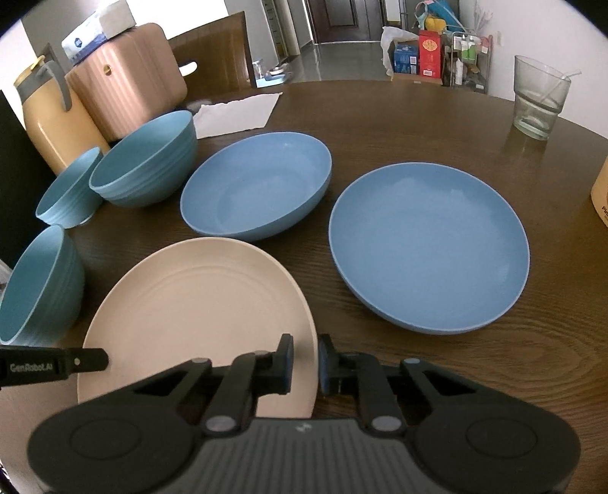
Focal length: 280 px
Is the point at (132, 261) farther from the camera than the point at (108, 86)? Reply YES or NO.
=> NO.
the depth at the point at (521, 284)?
=> Approximately 13 centimetres.
How far is the point at (220, 78) from where the picture was taken?
=> Approximately 58 centimetres.
How far is the point at (466, 304) from me, looking through this camera?
=> Approximately 16 centimetres.
